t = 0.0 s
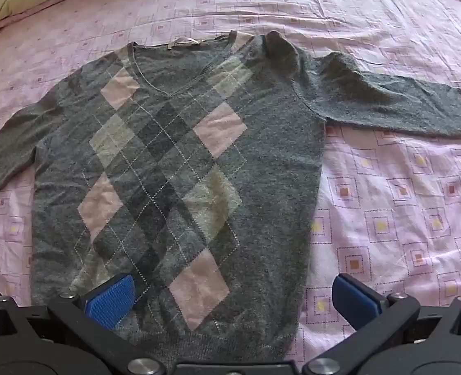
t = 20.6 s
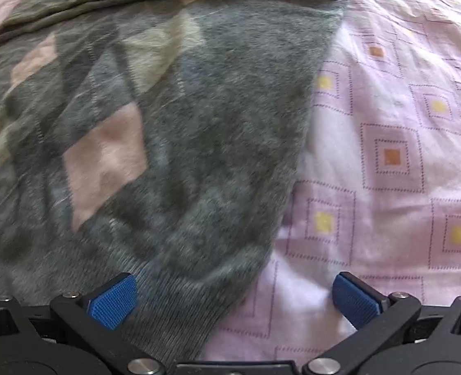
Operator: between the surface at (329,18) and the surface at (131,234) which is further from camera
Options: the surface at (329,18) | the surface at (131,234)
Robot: the surface at (329,18)
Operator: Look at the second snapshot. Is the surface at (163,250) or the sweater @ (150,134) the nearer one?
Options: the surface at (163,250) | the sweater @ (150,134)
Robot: the surface at (163,250)
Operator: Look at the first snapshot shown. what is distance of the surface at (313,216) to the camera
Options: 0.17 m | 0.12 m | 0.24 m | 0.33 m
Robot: 0.33 m
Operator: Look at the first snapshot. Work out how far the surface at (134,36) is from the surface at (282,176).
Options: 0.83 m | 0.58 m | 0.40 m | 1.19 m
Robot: 0.40 m
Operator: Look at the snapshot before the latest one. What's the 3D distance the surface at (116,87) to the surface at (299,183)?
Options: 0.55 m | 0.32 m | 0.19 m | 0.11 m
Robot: 0.32 m
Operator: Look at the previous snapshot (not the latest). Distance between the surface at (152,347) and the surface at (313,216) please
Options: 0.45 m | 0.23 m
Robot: 0.23 m
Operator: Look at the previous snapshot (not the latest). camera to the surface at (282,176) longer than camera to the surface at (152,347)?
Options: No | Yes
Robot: Yes
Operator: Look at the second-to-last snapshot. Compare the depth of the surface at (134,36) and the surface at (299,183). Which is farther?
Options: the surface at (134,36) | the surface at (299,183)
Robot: the surface at (134,36)
